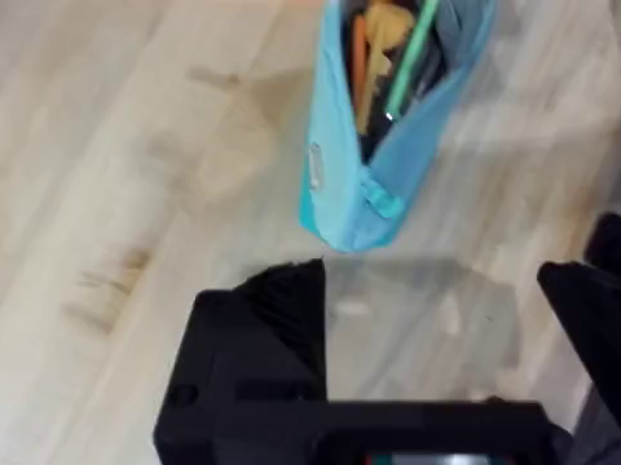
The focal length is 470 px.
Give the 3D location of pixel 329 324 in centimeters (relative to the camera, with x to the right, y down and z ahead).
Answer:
(1.5, 7.4, 37.5)

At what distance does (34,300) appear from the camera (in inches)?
15.29

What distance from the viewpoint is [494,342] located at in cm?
36.8

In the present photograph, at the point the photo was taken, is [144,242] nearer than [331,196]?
No

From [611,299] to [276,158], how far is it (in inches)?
11.13

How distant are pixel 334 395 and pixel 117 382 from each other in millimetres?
172

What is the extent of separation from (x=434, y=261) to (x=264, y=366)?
0.978 ft

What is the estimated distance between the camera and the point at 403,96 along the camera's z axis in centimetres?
35.5

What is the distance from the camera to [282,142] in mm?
398

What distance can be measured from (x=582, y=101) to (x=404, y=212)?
7.29 inches

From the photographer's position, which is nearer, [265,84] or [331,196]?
[331,196]

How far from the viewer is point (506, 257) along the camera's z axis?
37.7 centimetres

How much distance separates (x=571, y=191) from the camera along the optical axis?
383 millimetres

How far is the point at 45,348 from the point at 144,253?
0.107 m

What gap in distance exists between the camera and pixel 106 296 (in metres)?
0.386

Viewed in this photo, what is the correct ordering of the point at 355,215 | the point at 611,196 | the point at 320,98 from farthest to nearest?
the point at 611,196 → the point at 320,98 → the point at 355,215

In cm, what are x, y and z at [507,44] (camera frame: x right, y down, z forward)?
(17.1, -16.3, 40.3)

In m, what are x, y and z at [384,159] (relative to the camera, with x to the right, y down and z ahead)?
(0.047, -0.046, 0.297)

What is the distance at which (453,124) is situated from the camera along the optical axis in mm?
395

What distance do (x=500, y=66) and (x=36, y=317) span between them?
43.8 centimetres

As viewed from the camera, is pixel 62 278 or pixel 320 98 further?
pixel 62 278

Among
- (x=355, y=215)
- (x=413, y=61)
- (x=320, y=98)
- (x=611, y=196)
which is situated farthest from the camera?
(x=611, y=196)

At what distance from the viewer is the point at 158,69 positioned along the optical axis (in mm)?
411
